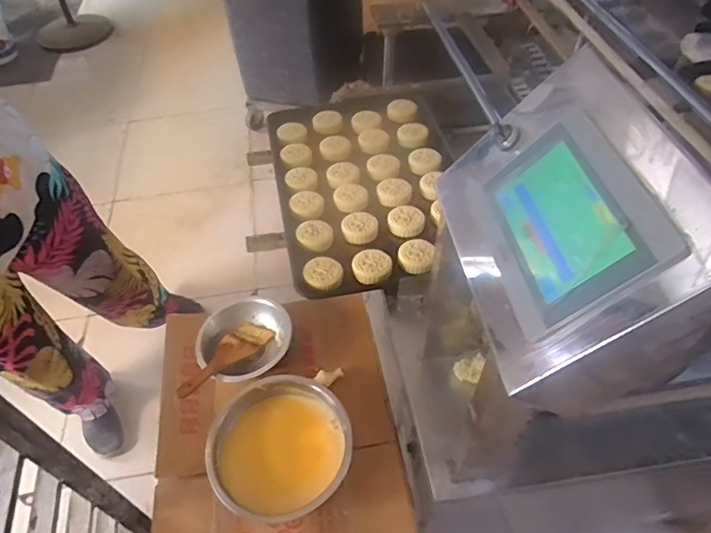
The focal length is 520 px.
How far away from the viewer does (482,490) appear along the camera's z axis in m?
0.75

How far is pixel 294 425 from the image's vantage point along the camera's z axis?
860 millimetres

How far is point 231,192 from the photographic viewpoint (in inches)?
86.19

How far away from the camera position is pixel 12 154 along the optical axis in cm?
89.1

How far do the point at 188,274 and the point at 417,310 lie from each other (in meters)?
1.19

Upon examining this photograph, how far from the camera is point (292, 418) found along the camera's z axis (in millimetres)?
868

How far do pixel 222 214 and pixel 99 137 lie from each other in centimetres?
84.2

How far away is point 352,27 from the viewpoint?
2.38 meters

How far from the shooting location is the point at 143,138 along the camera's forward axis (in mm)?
2434

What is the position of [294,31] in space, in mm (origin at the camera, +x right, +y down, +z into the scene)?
(-237, -910, 2002)

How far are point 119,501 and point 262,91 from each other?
1859 millimetres

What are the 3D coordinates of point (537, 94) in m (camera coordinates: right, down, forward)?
(0.203, -0.192, 0.590)

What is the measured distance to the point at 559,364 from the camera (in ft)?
1.51

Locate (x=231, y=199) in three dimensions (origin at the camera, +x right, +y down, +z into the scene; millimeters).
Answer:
(-521, -281, 2155)

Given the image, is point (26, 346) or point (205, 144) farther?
point (205, 144)

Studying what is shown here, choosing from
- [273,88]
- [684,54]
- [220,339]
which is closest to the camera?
[220,339]

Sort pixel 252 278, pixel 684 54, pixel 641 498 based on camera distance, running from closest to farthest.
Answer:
1. pixel 641 498
2. pixel 684 54
3. pixel 252 278

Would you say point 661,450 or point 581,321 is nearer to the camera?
point 581,321

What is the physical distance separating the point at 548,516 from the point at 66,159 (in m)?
2.27

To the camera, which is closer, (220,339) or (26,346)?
(220,339)

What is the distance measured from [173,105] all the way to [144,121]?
189mm

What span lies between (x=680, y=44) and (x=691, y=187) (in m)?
1.45

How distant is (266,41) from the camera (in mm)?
2053
